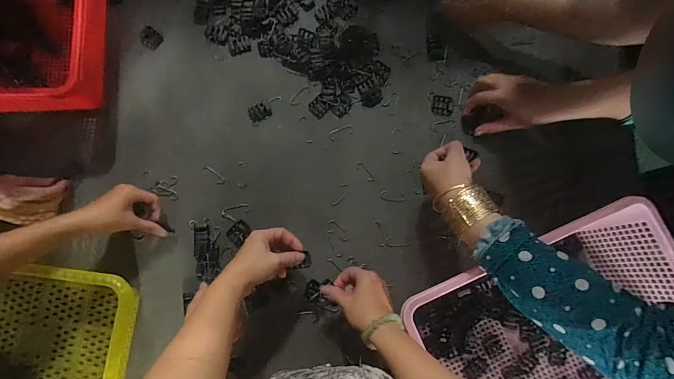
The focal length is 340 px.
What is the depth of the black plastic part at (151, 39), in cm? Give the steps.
Edge pixels: (141, 30), (159, 45)
Actual span ≈ 4.3 cm
Span in the image = √((159 - 141)² + (45 - 30)²) = 23 px
Distance = focal length × actual span / span in the image = 340 × 4.3 / 23 = 63.6 cm
